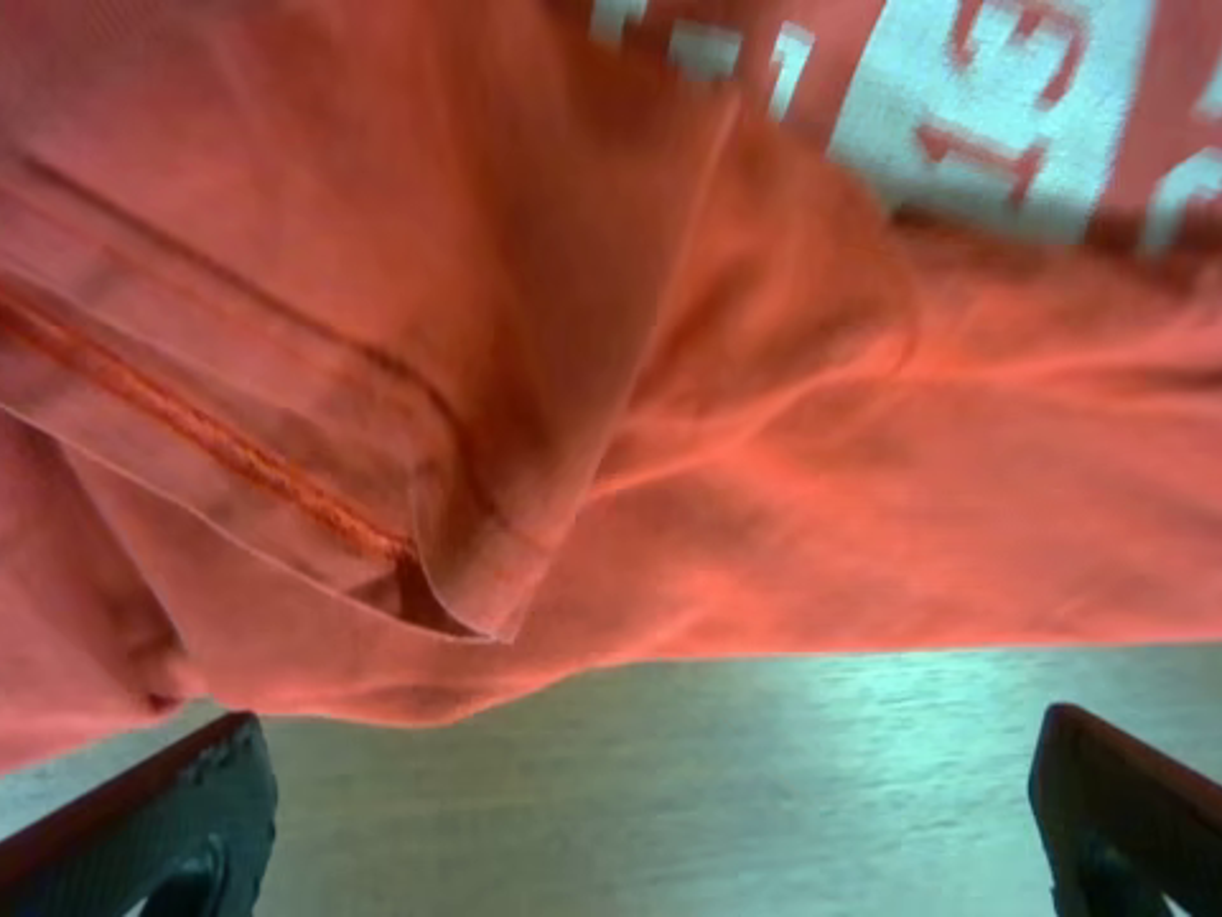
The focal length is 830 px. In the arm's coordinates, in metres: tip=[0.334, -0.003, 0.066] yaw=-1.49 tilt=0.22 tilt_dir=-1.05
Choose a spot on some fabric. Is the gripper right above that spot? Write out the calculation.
Fabric: at (421, 383)
Going straight down, the gripper lands at: (580, 499)
Gap right in the image: about -0.028 m
Gap up in the image: about 0.025 m
Image right, in the arm's axes = (cos(yaw), sin(yaw)) = (cos(-1.49), sin(-1.49)) = (0.081, -0.997)
Image up, in the arm's axes = (-sin(yaw), cos(yaw)) = (0.997, 0.081)
Move = gap right * image right + gap up * image up = -0.028 * (0.081, -0.997) + 0.025 * (0.997, 0.081) = (0.023, 0.030) m
New position = tip + move = (0.334, -0.003) + (0.023, 0.030) = (0.357, 0.027) m
Length of the move = sqrt(0.023^2 + 0.030^2) = 0.038 m
Lined up (within 0.02 m)? 0.038 >= 0.02, so no
